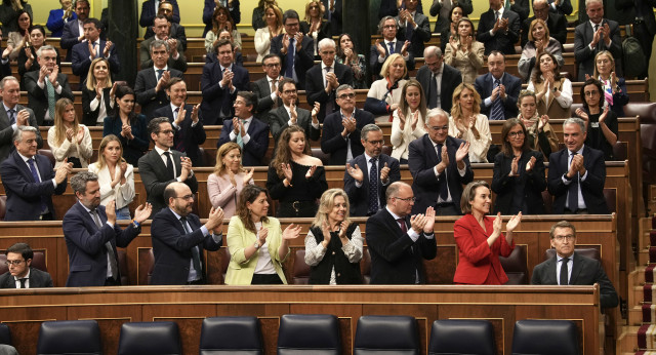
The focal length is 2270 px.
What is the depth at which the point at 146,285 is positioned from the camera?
1192cm

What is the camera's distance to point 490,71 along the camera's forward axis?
16391mm

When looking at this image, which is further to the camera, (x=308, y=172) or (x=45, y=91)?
(x=45, y=91)

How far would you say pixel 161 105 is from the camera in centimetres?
1656

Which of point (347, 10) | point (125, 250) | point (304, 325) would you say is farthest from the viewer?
point (347, 10)

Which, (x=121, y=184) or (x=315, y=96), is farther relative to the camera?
(x=315, y=96)

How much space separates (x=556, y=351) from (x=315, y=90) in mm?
6762

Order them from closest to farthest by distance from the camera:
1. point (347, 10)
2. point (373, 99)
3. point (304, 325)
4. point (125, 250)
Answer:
point (304, 325) < point (125, 250) < point (373, 99) < point (347, 10)

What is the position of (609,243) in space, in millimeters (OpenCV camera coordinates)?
(1544, 363, 12437)

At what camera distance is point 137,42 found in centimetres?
2241

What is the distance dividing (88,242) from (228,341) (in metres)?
1.17

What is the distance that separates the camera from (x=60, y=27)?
2259 cm

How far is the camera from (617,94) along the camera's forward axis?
15789mm

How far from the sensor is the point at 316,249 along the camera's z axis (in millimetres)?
11789

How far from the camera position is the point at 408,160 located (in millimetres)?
13523

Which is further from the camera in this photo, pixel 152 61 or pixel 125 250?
pixel 152 61

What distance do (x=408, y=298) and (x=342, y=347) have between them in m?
0.42

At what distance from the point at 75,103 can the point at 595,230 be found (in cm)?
661

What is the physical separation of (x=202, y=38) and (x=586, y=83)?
784cm

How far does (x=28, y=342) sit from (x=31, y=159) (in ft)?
8.95

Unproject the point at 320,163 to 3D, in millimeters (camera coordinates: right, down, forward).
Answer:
(-47, -84, 13727)

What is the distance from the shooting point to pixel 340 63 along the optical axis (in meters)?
17.5

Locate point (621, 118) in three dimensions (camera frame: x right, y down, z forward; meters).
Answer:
(1.98, -0.40, 15.31)
